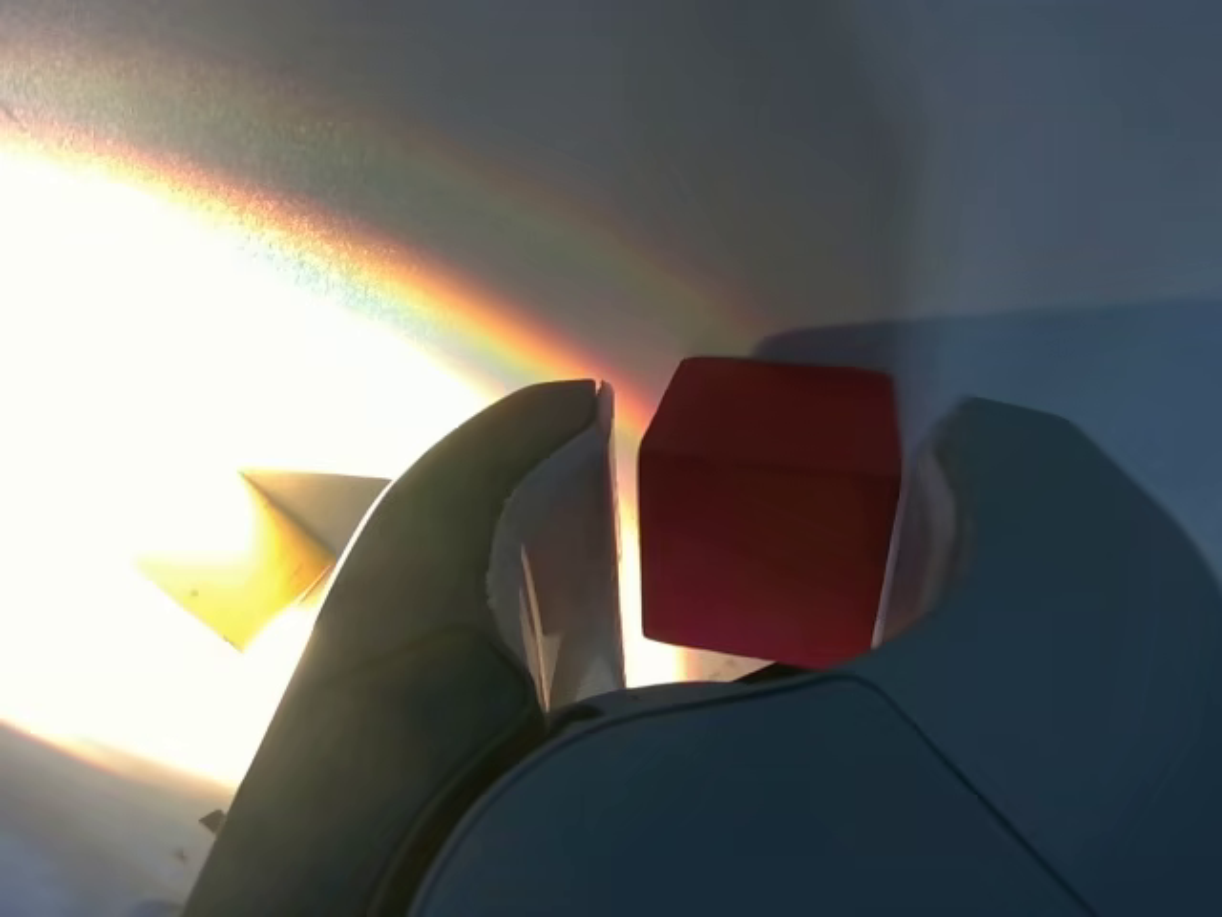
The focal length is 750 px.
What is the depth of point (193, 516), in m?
0.208
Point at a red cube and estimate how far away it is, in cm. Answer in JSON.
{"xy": [770, 509], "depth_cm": 10.9}
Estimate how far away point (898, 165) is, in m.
0.120
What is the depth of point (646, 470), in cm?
11.4
